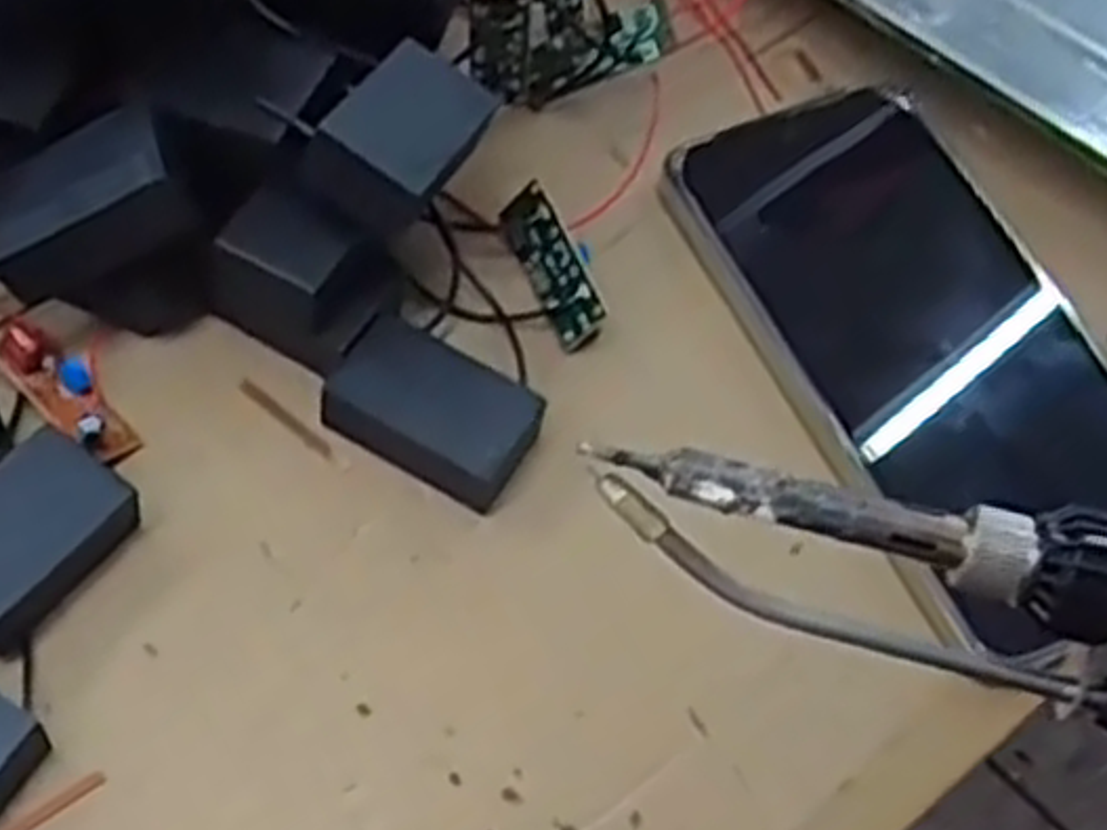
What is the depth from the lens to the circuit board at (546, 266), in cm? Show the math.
Opposite edges: (516, 194), (593, 339)
Real span parallel to the image plane ≈ 4.3 cm
Span in the image = √((593 − 516)² + (339 − 194)²) = 164 px
Focal length ≈ 1390 px
Distance from the camera = focal length × real span ÷ span in the image = 1390 × 4.3 ÷ 164 = 36.4 cm
